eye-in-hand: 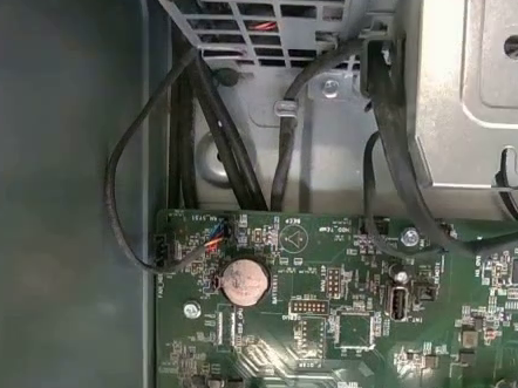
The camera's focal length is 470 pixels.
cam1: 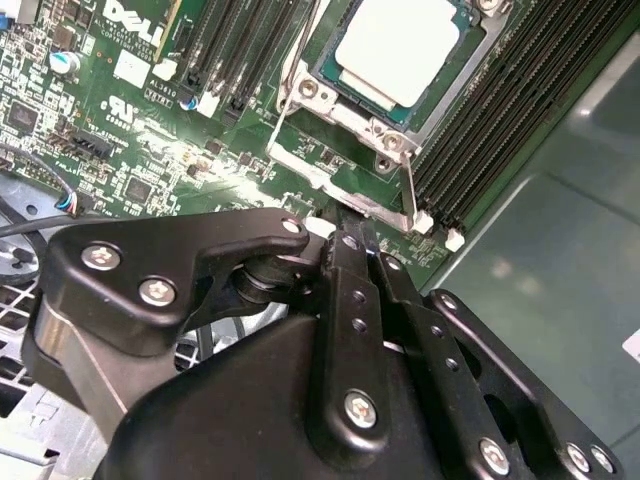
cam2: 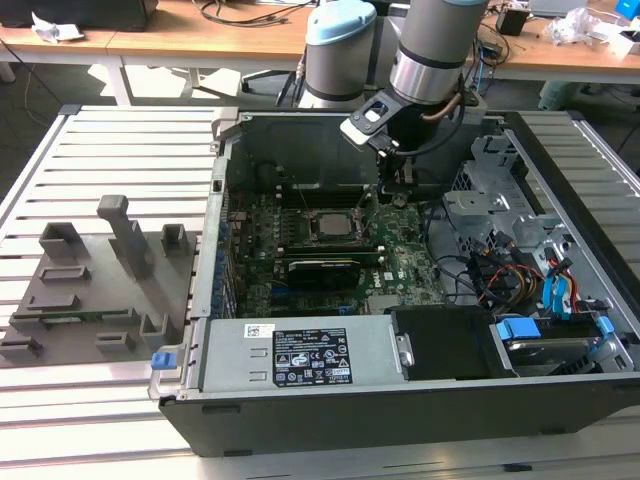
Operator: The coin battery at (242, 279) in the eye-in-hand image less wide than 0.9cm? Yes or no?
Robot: no
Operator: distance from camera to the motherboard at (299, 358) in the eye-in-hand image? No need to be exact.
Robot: Looks like 21cm.
